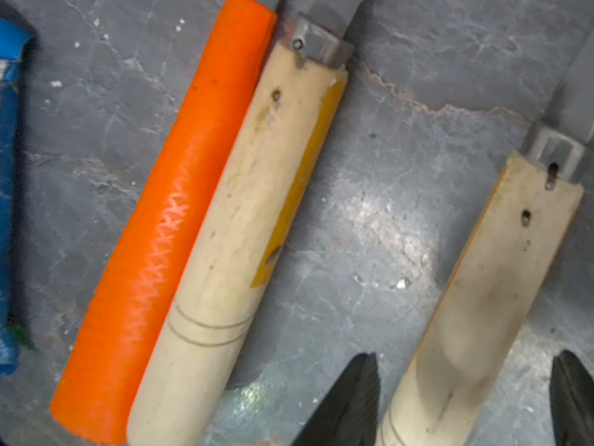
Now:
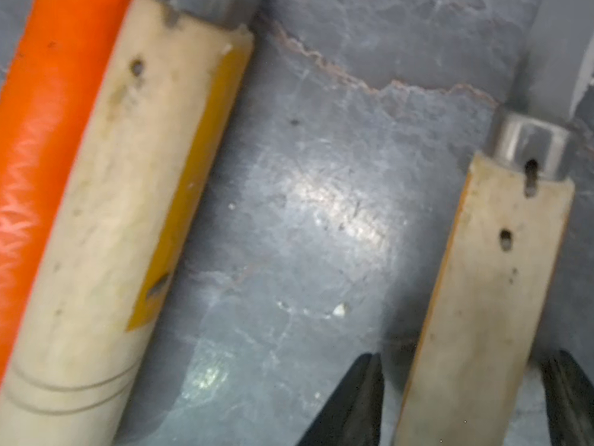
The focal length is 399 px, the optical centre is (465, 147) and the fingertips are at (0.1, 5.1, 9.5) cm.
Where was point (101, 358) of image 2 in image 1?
[233, 306]
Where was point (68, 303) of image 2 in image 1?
[218, 261]
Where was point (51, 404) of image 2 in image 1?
[199, 337]
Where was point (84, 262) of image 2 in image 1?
[231, 232]
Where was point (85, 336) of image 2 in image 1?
[226, 287]
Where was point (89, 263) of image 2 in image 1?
[233, 233]
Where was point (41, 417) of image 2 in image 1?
[191, 347]
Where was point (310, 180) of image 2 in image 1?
[383, 179]
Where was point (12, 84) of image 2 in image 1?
[185, 107]
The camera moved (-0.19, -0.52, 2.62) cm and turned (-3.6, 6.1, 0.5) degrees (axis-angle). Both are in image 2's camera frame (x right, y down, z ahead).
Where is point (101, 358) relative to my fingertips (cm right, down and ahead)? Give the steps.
Match in image 1: (233, 306)
Lens distortion: small
Corrected for the turn = (233, 306) rotated by (3.6, -6.1, -0.5) degrees = (180, 290)
Shift in x = 180 - 101 = 79 px
Pixels from centre = 180 - 465 = -285 px
Depth = (focal length · move right - pixels from centre · move ahead) / shift = (399 · (-0.19) - (-285) · 2.62) / 79 = (-75.81 - (-746.7)) / 79 = 670.89 / 79 = 8.5 cm
Right of the camera ≈ -7.8 cm
Down from the camera ≈ 4.2 cm
Offset = (right, down, depth) - fingertips = (-7.8, 4.2, 8.5) - (0.1, 5.1, 9.5) = (-7.9, -0.9, -1.0) cm
Between the fingers? no
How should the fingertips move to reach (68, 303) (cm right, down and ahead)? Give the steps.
Match in image 1: (218, 261)
Lens distortion: small
Corrected for the turn = (218, 261) rotated by (3.6, -6.1, -0.5) degrees = (161, 244)
Shift in x = 161 - 68 = 93 px
Pixels from centre = 161 - 465 = -304 px
Depth = (focal length · move right - pixels from centre · move ahead) / shift = (399 · (-0.19) - (-304) · 2.62) / 93 = (-75.81 - (-796.48)) / 93 = 720.67 / 93 = 7.7 cm
Right of the camera ≈ -7.7 cm
Down from the camera ≈ 2.8 cm
Offset = (right, down, depth) - fingertips = (-7.7, 2.8, 7.7) - (0.1, 5.1, 9.5) = (-7.8, -2.3, -1.8) cm
Between the fingers? no
